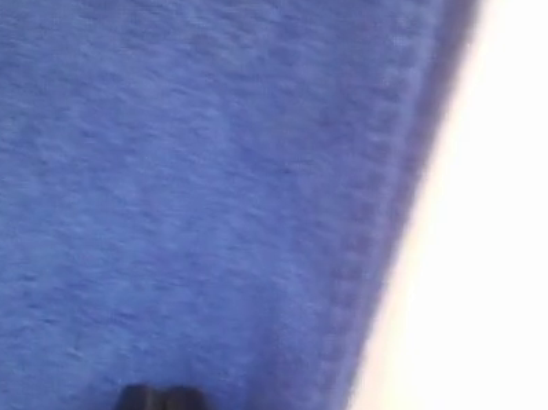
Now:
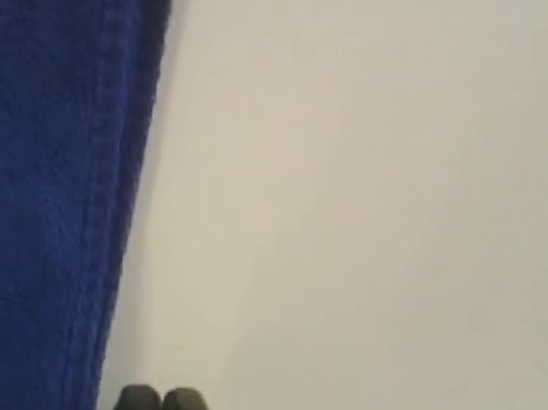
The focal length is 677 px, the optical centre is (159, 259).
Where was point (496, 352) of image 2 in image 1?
out of view
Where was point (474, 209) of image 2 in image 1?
out of view
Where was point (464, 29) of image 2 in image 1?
out of view
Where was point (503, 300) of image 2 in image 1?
out of view
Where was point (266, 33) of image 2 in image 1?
out of view
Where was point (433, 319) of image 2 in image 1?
out of view
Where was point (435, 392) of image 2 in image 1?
out of view
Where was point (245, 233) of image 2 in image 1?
out of view
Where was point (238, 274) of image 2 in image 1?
out of view
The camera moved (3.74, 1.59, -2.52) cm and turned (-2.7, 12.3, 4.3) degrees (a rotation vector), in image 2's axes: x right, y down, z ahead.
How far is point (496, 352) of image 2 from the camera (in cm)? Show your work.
Same point in image 1: out of view, so can't triangulate
Depth ≈ 15.0 cm
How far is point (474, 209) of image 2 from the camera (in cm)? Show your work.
Same point in image 1: out of view, so can't triangulate
Depth ≈ 14.6 cm
